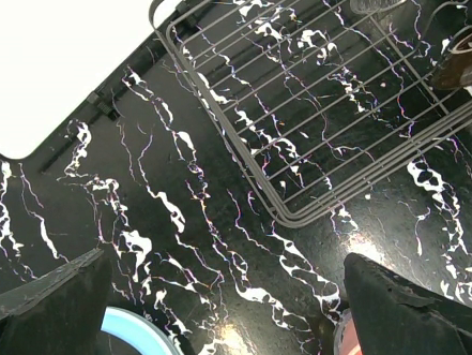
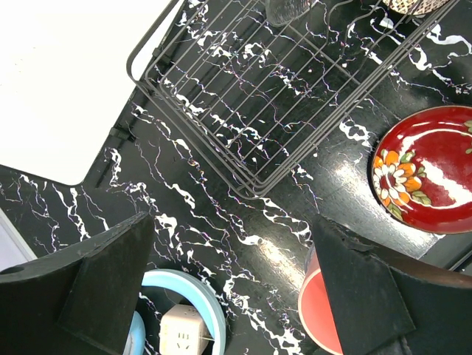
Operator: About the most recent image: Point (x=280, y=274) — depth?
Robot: ~0.424 m
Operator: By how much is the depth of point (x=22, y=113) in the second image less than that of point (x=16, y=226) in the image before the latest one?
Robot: 0.090 m
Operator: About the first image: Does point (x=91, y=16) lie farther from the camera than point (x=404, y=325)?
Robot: yes
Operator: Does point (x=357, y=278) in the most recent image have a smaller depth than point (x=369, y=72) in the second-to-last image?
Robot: yes
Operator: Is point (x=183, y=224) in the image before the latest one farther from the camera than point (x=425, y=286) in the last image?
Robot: yes
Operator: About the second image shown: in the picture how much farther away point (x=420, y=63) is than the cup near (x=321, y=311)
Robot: ~0.137 m
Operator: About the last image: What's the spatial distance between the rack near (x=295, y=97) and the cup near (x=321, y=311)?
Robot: ~0.298 m
